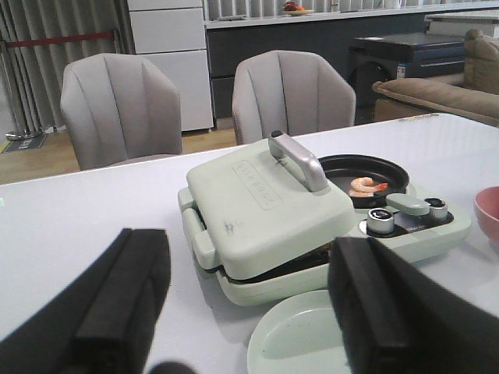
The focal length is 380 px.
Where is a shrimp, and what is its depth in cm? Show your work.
Position in the image: (362, 185)
Opposite edges: (351, 184), (387, 184)
Span in pixels = 387 - 351 = 36 px
True span ~ 5.6 cm
Distance from the camera = focal length * true span / span in pixels = 380 * 5.6 / 36 = 59.1 cm
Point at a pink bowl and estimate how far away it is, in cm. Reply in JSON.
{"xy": [487, 198], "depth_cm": 56.3}
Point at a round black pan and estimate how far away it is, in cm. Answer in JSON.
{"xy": [341, 167], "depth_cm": 68.3}
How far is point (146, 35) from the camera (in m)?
3.105
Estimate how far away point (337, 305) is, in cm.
10.3
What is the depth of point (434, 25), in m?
2.527
